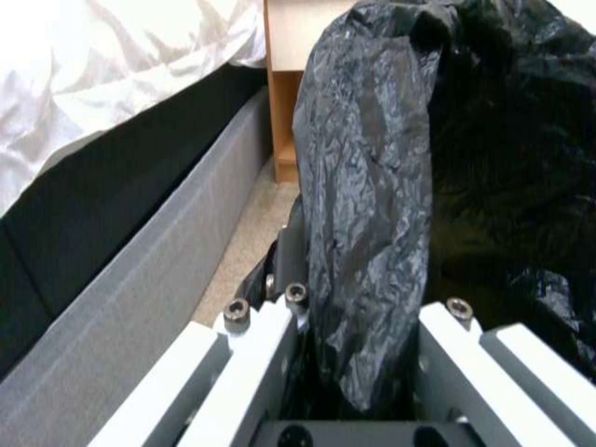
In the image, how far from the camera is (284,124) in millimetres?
1016

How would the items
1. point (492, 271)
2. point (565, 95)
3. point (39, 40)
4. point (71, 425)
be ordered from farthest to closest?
point (71, 425), point (39, 40), point (492, 271), point (565, 95)

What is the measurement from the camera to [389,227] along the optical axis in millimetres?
89

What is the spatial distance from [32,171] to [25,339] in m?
0.16

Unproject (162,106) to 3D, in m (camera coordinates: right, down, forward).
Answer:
(-0.254, -0.164, 0.570)

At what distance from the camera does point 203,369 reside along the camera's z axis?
0.08m

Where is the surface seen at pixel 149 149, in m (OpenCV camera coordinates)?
(-0.266, -0.097, 0.541)

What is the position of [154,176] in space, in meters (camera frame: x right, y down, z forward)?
(-0.266, -0.064, 0.561)

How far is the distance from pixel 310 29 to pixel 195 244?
516 millimetres

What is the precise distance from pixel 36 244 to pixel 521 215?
484mm

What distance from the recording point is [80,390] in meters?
0.39

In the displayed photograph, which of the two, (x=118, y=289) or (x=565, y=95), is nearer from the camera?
(x=565, y=95)

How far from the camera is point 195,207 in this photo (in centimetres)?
62.7

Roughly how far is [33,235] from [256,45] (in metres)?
0.65

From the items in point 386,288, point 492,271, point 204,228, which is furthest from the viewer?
point 204,228

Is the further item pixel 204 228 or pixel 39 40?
pixel 204 228

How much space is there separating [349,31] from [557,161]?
0.14 m

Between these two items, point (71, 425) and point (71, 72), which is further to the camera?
point (71, 425)

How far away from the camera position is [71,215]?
1.312 feet

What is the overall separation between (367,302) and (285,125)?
3.264 ft

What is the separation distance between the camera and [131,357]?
0.47 meters

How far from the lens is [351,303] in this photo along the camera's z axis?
0.09 metres

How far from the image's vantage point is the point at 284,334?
84 millimetres
